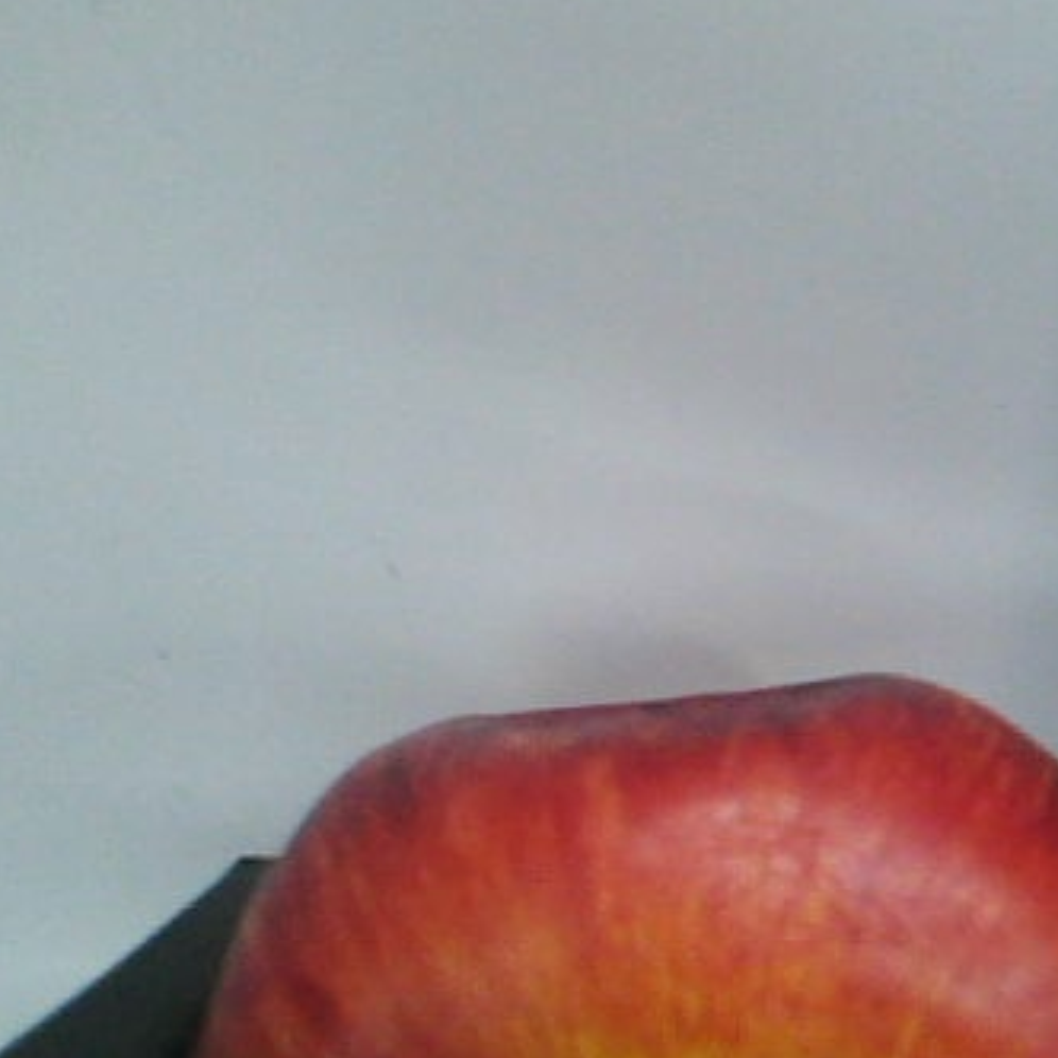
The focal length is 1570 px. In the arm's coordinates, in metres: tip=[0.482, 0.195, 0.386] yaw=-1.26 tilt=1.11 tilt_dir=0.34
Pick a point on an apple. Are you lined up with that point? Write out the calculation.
Apple: pixel (718, 1050)
Spot straight below the gripper: (730, 972)
Offset right in the image ≈ 0.000 m
Offset up in the image ≈ -0.021 m
Image right, in the arm's axes = (cos(yaw), sin(yaw)) = (cos(-1.26), sin(-1.26)) = (0.306, -0.952)
Image up, in the arm's axes = (-sin(yaw), cos(yaw)) = (0.952, 0.306)
Move = offset right × image right + offset up × image up = 0.000 × (0.306, -0.952) + (-0.021) × (0.952, 0.306) = (-0.020, -0.006) m
New position = tip + move = (0.482, 0.195) + (-0.020, -0.006) = (0.462, 0.189) m
Distance to move = √((-0.020)² + (-0.006)²) = 0.021 m
Lined up (within 0.02 m)? 0.021 ≥ 0.02, so no
